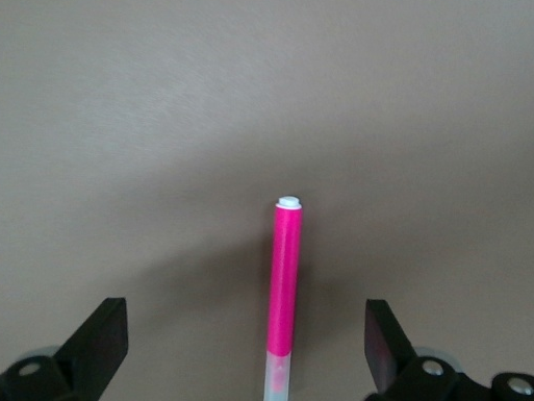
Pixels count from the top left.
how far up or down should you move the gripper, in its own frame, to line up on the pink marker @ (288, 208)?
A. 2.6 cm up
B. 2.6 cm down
A. 2.6 cm up
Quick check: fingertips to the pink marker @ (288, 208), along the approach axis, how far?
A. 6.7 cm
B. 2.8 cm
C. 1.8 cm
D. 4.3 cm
A. 6.7 cm
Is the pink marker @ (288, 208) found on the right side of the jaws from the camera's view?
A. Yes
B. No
A. Yes
